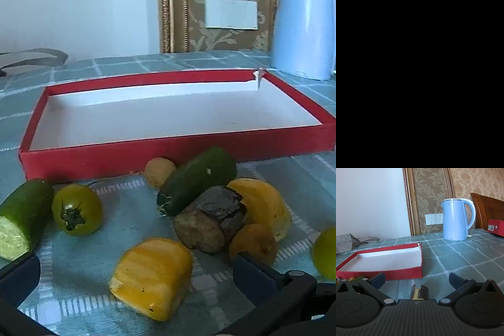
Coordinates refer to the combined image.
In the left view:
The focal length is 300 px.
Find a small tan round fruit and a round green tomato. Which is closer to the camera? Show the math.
Small tan round fruit: pixel (159, 172), depth ≈ 22.7 cm
Round green tomato: pixel (76, 209), depth ≈ 18.3 cm
Comparison: 18.3 < 22.7
Closer: round green tomato
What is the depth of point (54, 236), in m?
0.203
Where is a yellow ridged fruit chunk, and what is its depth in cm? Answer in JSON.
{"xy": [152, 283], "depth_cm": 14.0}
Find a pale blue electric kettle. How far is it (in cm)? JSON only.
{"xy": [305, 25], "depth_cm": 48.4}
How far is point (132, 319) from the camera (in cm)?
14.6
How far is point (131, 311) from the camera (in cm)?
15.0
